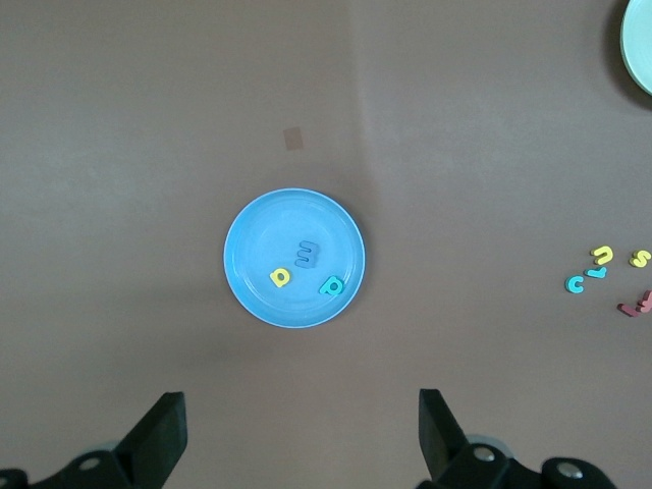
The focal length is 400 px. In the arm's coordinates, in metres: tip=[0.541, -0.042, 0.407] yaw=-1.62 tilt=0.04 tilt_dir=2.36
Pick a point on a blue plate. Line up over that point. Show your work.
Blue plate: pixel (292, 247)
Where the gripper would land: (330, 257)
Error right in the picture: about -0.054 m
Error up in the picture: about 0.017 m
Picture right, in the arm's axes = (cos(yaw), sin(yaw)) = (cos(-1.62), sin(-1.62)) = (-0.049, -0.999)
Picture up, in the arm's axes = (-sin(yaw), cos(yaw)) = (0.999, -0.049)
Move = error right * picture right + error up * picture up = -0.054 * (-0.049, -0.999) + 0.017 * (0.999, -0.049) = (0.020, 0.053) m
New position = tip + move = (0.541, -0.042) + (0.020, 0.053) = (0.561, 0.011) m
Length of the move = sqrt(0.020^2 + 0.053^2) = 0.057 m
Already lined up (within 0.02 m)? 0.057 >= 0.02, so no
